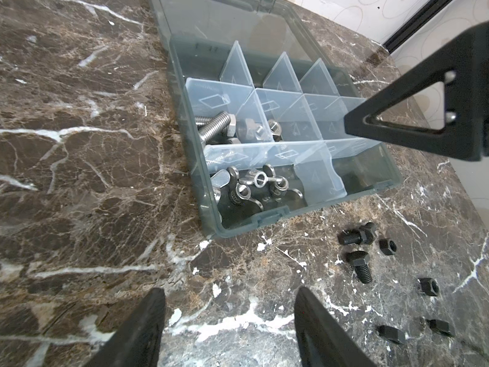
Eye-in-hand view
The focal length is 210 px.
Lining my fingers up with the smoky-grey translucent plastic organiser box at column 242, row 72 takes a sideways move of 15 millimeters to the right.
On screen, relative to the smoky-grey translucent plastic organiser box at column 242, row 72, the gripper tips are lower.
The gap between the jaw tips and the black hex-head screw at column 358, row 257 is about 226 millimeters.
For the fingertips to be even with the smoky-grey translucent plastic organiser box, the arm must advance 195 millimeters.
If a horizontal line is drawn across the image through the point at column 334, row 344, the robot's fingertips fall above it.
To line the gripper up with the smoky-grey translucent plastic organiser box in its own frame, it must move 87 millimeters up.
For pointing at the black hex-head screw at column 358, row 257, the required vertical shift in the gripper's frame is down.
